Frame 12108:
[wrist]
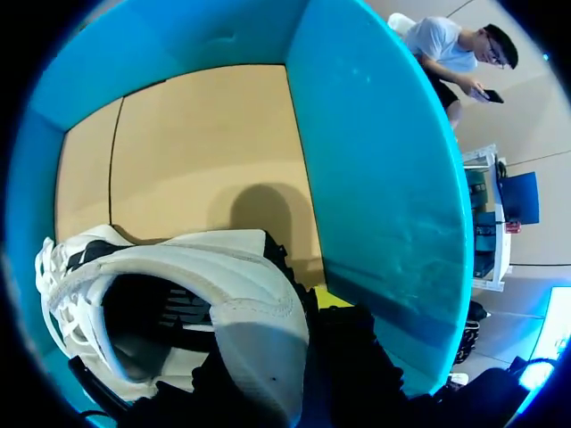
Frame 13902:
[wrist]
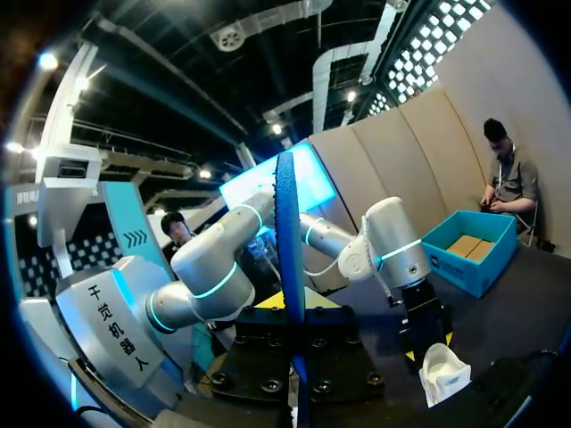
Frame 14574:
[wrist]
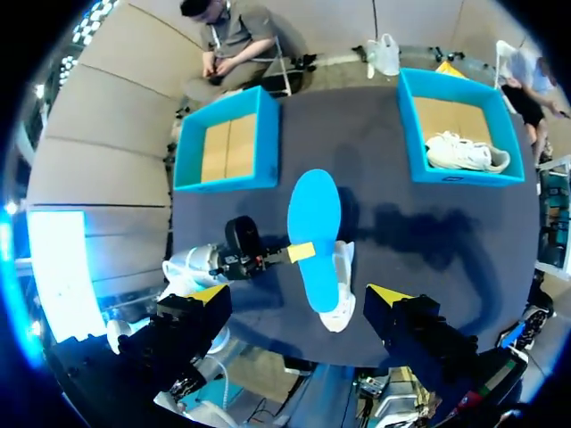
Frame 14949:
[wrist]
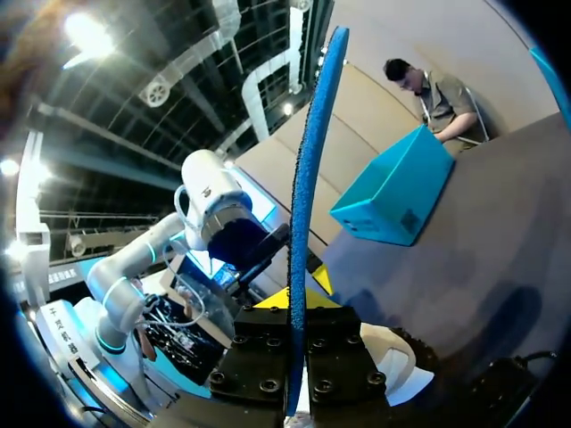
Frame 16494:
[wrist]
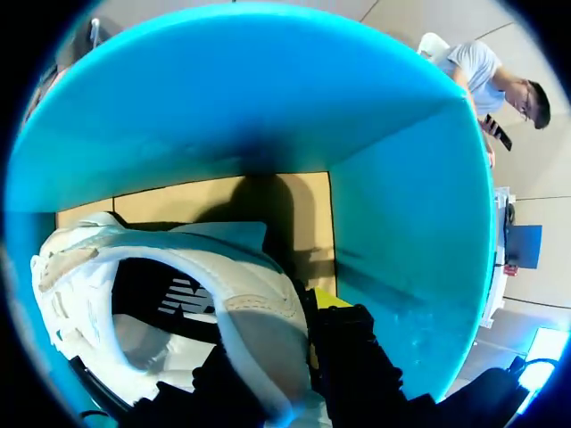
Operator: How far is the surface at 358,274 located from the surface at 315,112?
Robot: about 11.6 cm
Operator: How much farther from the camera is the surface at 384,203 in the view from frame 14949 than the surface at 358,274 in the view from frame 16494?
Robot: 21.6 cm
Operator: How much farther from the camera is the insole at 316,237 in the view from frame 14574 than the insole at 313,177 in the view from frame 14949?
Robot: 22.8 cm
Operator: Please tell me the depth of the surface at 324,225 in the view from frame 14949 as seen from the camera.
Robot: about 206.2 cm
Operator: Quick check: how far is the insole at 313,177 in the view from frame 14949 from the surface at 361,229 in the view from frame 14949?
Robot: about 51.2 cm
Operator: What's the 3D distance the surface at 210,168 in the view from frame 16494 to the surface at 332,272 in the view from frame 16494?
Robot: about 13.6 cm
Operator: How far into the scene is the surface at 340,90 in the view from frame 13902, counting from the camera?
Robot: about 504.1 cm
